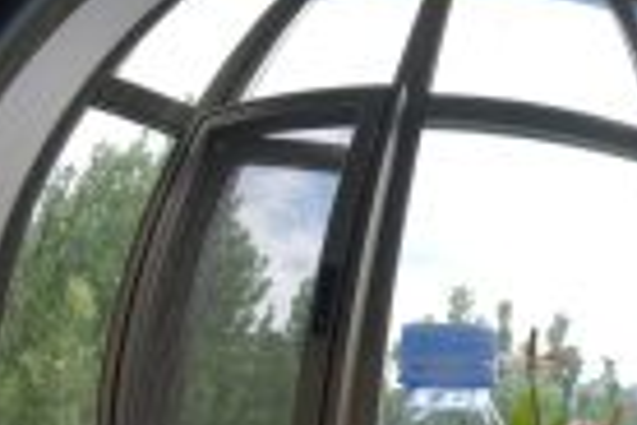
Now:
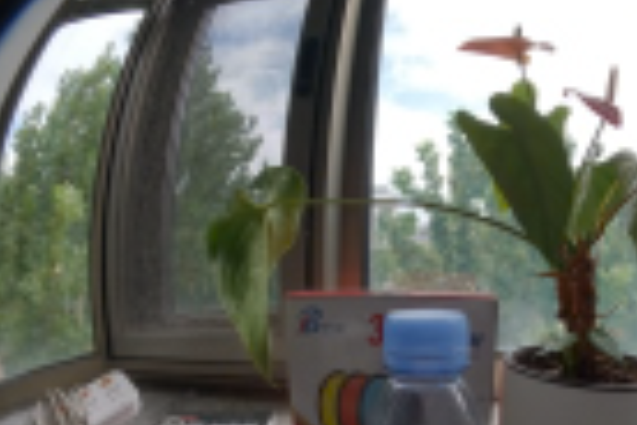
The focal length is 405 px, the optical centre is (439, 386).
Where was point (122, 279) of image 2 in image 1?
out of view
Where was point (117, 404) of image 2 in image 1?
out of view
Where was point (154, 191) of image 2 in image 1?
[166, 376]
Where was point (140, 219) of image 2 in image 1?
[150, 398]
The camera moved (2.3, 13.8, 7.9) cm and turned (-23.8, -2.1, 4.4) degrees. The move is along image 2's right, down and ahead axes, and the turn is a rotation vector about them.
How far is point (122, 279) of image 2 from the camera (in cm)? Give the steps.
Same point in image 1: out of view, so can't triangulate
Depth ~ 65.4 cm
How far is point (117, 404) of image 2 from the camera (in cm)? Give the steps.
Same point in image 1: out of view, so can't triangulate
Depth ~ 41.6 cm
